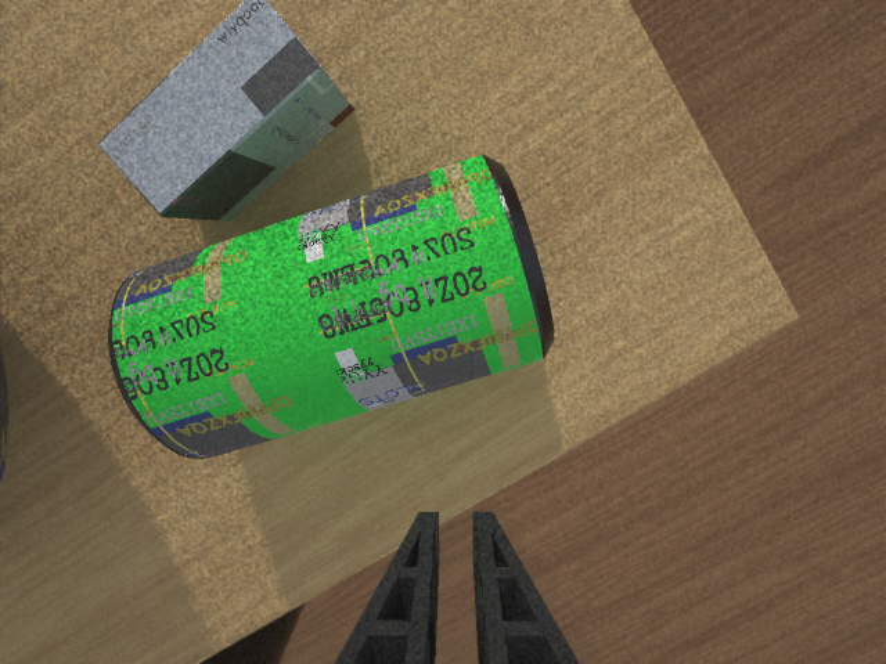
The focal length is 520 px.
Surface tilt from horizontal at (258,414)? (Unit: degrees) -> 34°
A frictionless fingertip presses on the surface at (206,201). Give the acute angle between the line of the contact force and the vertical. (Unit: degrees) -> 90°
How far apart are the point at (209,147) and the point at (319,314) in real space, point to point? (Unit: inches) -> 2.3 inches
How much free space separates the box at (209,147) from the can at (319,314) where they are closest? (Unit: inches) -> 0.4 inches
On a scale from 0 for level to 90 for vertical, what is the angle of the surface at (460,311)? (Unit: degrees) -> 11°
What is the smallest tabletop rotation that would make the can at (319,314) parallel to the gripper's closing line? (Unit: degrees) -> 17°
